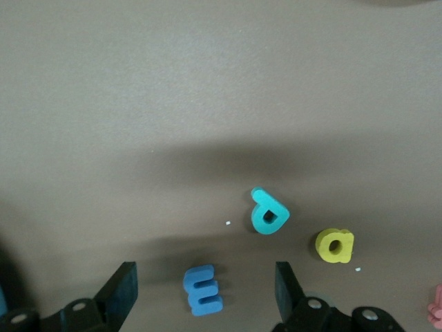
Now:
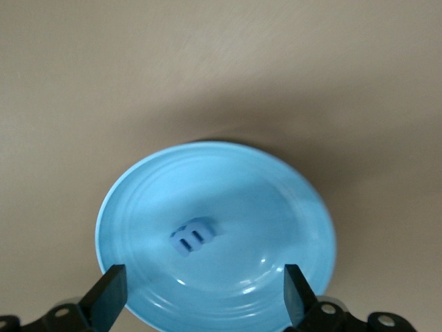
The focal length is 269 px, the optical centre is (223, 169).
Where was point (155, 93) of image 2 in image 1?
out of view
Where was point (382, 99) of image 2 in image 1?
[88, 174]
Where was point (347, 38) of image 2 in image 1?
[48, 105]
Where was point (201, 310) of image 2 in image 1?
out of view
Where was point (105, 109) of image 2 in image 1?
out of view
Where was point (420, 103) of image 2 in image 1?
[127, 184]
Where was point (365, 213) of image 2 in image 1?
[79, 293]
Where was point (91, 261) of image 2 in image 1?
out of view
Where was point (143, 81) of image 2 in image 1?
out of view
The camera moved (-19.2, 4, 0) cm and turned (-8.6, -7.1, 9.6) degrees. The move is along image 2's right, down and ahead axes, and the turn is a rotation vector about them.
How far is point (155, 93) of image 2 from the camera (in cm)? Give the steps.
Match in image 1: out of view, so can't triangulate
Estimated depth ≈ 20.8 cm
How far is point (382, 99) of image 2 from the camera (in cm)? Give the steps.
Match in image 1: (88, 174)
Lens distortion: small
With the camera's turn undone = (88, 174) rotated by (8.6, 7.1, -9.6) degrees = (126, 153)
Shift in x = 126 - 382 = -256 px
Pixels from centre = 126 - 223 = -97 px
Depth = (focal length * move right - pixels from centre * move ahead) / shift = (269 * (-19.2) - (-97) * 0) / (-256) = (-5164.8 - 0) / (-256) = -5164.8 / (-256) = 20.2 cm
